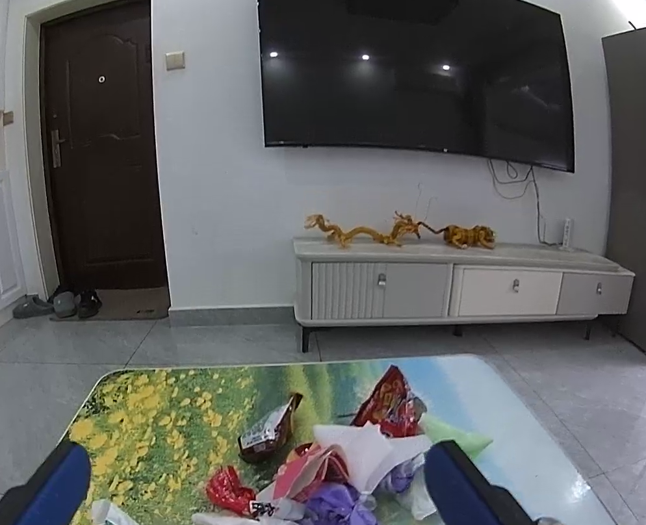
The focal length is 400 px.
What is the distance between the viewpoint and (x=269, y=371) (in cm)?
53.5

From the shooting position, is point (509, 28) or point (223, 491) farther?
point (509, 28)

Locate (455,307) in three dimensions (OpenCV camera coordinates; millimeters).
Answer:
(569, 172, 1631)

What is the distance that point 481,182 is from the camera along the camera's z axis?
1.804 metres

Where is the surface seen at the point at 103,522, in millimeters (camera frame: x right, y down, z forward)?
(-152, 182, 208)

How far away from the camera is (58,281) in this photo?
88.68 inches

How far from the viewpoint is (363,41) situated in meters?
1.537

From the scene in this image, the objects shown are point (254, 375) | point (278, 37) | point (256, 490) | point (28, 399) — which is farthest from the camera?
point (278, 37)

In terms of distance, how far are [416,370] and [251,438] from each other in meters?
0.276

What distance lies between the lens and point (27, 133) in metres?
1.883

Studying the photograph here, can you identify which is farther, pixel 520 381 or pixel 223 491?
pixel 520 381

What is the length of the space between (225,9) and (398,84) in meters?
0.821

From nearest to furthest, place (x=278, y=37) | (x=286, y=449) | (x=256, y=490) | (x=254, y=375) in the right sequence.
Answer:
(x=256, y=490), (x=286, y=449), (x=254, y=375), (x=278, y=37)

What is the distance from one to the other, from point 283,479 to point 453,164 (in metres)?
1.730

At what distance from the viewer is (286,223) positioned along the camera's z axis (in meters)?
1.757

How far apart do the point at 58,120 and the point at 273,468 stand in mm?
2634

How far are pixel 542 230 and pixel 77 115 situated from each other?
278.5 cm

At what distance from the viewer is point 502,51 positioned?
5.227 ft

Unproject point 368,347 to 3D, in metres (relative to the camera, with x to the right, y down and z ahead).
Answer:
(0.194, 0.349, 1.645)

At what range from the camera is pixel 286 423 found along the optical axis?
39.0 centimetres

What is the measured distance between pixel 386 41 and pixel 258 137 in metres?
0.717

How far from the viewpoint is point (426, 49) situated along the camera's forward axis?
5.147 feet

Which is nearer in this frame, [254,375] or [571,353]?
[254,375]
